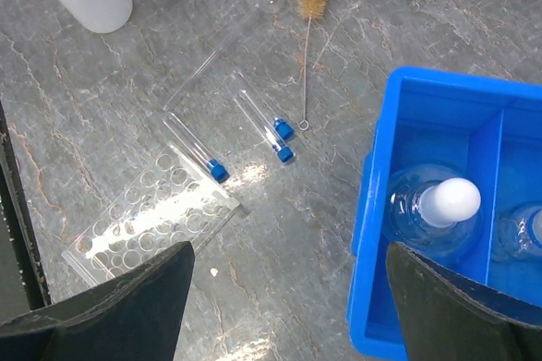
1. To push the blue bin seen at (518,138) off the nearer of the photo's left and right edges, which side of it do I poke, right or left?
left
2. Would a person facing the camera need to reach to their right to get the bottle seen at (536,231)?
no
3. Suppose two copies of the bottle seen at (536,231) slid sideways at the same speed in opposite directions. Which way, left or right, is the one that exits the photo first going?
right
